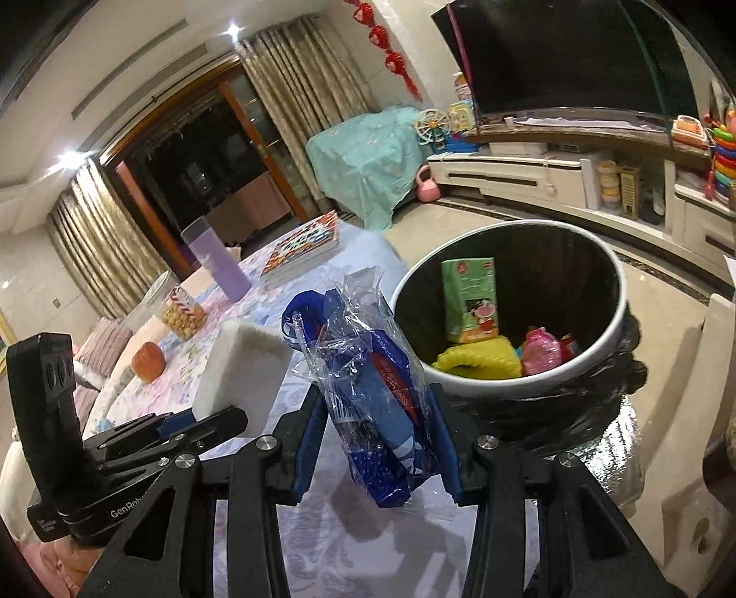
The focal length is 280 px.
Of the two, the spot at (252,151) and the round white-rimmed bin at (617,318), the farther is the spot at (252,151).
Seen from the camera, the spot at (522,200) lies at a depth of 47 in.
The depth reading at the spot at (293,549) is 6 in.
